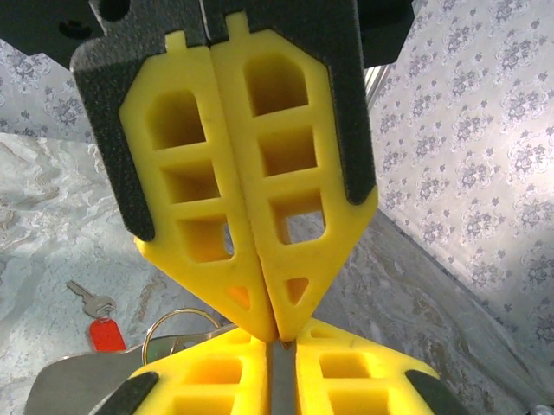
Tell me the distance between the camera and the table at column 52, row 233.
35.9 cm
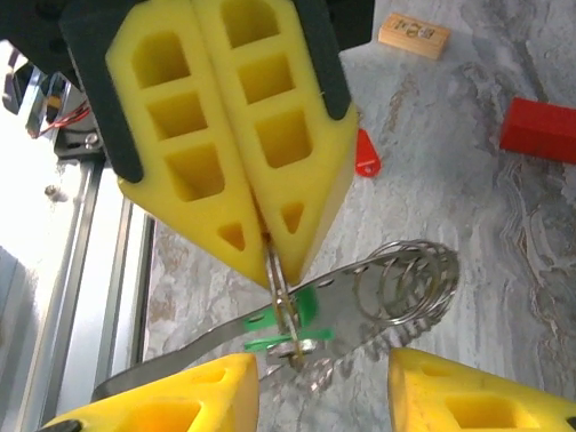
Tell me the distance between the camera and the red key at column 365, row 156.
34.0 cm
